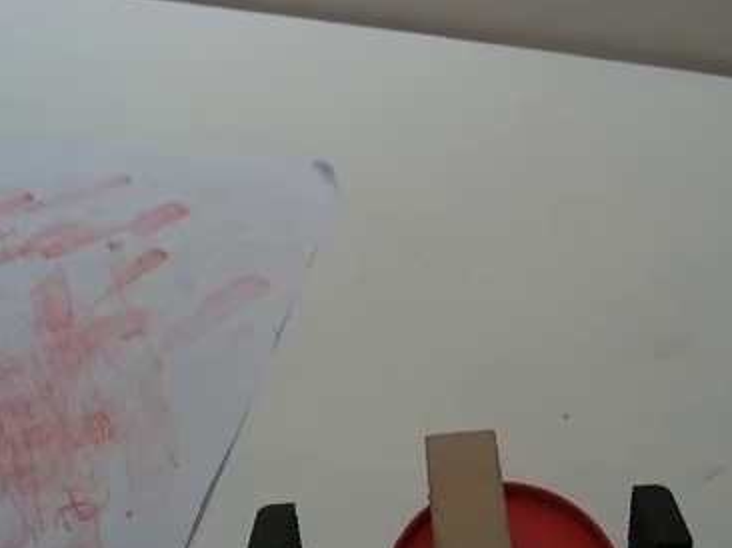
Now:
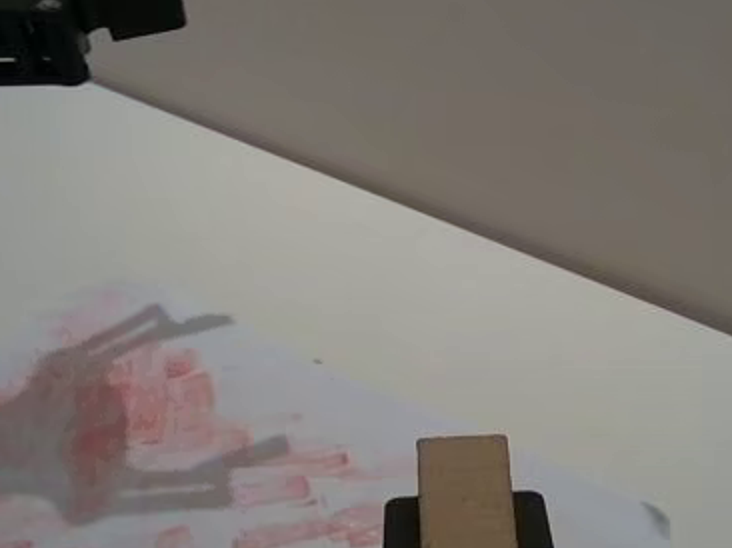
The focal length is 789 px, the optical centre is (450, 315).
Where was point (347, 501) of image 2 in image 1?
[37, 227]
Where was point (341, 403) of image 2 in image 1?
[17, 156]
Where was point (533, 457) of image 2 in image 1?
[211, 156]
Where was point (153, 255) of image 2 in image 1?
out of view
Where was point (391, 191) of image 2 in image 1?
out of view
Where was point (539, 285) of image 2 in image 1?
[203, 29]
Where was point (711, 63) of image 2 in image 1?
out of view
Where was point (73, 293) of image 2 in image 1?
out of view
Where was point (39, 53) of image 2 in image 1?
out of view
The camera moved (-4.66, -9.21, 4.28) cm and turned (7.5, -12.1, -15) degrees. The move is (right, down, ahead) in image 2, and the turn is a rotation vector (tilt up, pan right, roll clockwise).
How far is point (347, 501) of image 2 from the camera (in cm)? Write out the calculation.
Same point in image 1: (37, 227)
Lens distortion: small
Corrected for the turn = (37, 227) rotated by (-7.5, 12.1, 15) degrees = (253, 259)
Parallax in y = 259 - 501 = -242 px
Pixels from centre = 259 - 315 = -56 px
Depth = (focal length · move down - pixels from centre · move ahead) / parallax = (789 · (-9.21) - (-56) · 4.28) / (-242) = (-7266.69 - (-239.68)) / (-242) = -7027.01 / (-242) = 29.0 cm
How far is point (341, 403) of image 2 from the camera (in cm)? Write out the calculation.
Same point in image 1: (17, 156)
Lens distortion: small
Corrected for the turn = (17, 156) rotated by (-7.5, 12.1, 15) degrees = (256, 194)
Parallax in y = 194 - 403 = -209 px
Pixels from centre = 194 - 315 = -121 px
Depth = (focal length · move down - pixels from centre · move ahead) / parallax = (789 · (-9.21) - (-121) · 4.28) / (-209) = (-7266.69 - (-517.88)) / (-209) = -6748.81 / (-209) = 32.3 cm
